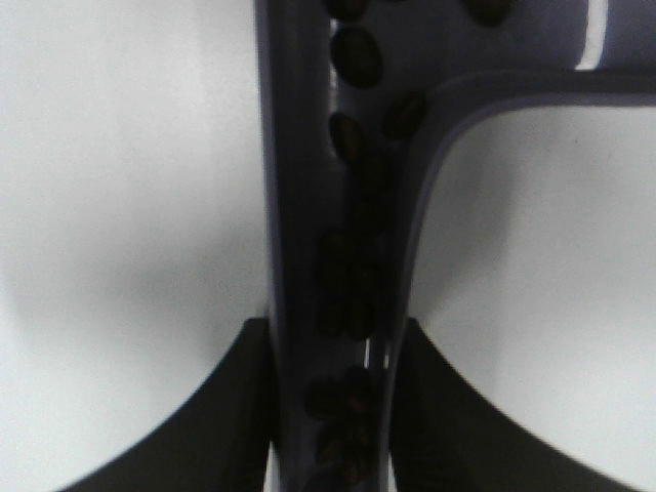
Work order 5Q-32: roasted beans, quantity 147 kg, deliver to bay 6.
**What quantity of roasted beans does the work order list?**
The work order lists 147 kg of roasted beans.

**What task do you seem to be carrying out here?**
Possibly scooping or pouring dark beans.

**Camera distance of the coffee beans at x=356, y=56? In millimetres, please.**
Close to 106 mm.

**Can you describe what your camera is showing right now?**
A dark, glossy object with a long narrow part and a wider section at the top right fills the middle of the view, with small dark brown pieces that look like coffee beans in it. Dark gripper fingers reach in from the bottom on either side of it. The background is a plain, pale grey surface with soft shadows.

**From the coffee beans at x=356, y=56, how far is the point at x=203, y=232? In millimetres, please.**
Roughly 55 mm in a straight line.

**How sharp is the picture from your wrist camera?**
Rather soft and blurry.

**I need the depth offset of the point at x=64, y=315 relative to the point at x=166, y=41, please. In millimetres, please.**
It's 25 mm farther away.

